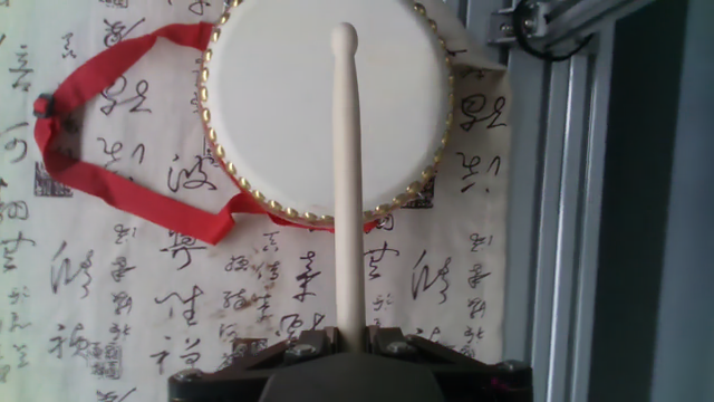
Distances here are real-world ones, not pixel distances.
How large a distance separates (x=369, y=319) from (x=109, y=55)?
30.8 cm

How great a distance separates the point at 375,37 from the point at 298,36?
0.048 m

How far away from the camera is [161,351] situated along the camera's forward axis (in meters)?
0.432

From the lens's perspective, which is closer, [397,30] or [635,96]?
[397,30]

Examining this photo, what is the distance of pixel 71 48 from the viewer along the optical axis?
417 mm

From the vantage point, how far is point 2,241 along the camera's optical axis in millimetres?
420

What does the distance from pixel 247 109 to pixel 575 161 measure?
0.297 m

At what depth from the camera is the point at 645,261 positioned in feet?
1.923

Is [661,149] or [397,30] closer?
[397,30]

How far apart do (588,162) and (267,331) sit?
0.322m

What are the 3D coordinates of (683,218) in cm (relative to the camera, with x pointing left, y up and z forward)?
(-37.2, -2.5, 58.3)

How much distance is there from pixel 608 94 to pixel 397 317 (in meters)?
0.272

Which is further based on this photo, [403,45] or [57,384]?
[57,384]

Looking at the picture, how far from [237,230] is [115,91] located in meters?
0.152

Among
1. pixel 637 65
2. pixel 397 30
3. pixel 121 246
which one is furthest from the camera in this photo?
pixel 637 65

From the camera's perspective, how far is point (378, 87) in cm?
31.9

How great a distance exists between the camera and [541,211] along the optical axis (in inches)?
17.86

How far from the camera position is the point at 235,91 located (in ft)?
1.028

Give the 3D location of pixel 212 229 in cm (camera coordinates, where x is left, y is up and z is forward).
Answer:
(12.4, -2.8, 42.3)

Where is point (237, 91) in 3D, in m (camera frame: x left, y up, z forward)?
(0.076, 0.065, 0.313)

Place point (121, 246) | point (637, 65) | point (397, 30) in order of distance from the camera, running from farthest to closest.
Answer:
point (637, 65) > point (121, 246) > point (397, 30)

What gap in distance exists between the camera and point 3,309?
422 millimetres

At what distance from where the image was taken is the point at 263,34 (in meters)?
0.311
